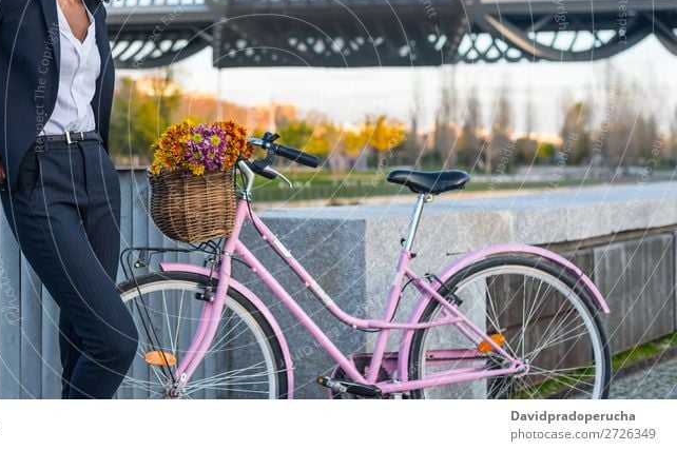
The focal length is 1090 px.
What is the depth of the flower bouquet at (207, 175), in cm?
255.9
